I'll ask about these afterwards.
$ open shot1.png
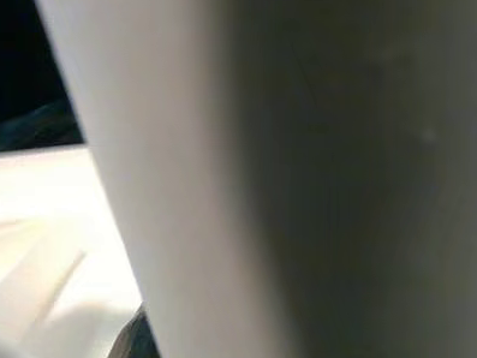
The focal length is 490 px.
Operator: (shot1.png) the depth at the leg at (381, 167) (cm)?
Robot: 4.3 centimetres
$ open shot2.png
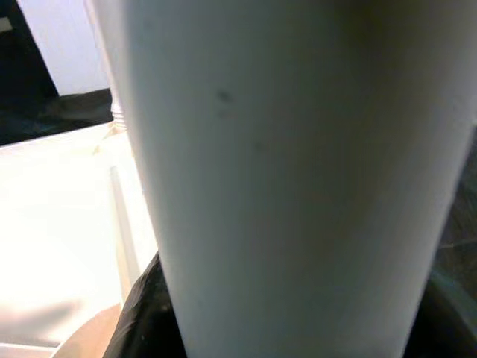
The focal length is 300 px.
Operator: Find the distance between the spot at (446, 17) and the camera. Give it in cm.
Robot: 3.9 centimetres
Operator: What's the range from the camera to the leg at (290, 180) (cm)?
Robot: 4.5 centimetres
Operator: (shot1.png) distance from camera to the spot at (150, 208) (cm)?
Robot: 5.4 centimetres
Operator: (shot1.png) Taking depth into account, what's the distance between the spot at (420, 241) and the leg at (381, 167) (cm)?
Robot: 0.9 centimetres
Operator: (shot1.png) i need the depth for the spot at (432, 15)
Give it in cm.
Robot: 3.8 centimetres
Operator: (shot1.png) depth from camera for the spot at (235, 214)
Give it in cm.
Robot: 4.8 centimetres
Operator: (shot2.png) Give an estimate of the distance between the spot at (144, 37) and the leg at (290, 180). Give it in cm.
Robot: 3.0 centimetres
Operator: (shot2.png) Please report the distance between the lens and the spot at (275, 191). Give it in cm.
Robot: 4.6 centimetres
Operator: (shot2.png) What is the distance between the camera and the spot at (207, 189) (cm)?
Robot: 4.9 centimetres
